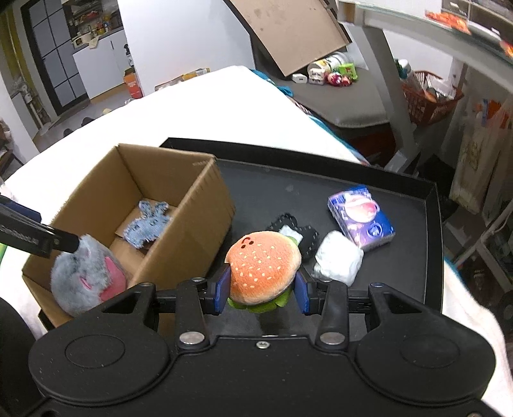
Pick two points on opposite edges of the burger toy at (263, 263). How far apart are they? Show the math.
True size ≈ 4.7 cm
Opposite edges: (261, 231), (266, 311)
Apparent size = √((266 - 261)² + (311 - 231)²) = 80 px
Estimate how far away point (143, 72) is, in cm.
121.0
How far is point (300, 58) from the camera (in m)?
0.615
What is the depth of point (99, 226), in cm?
23.9
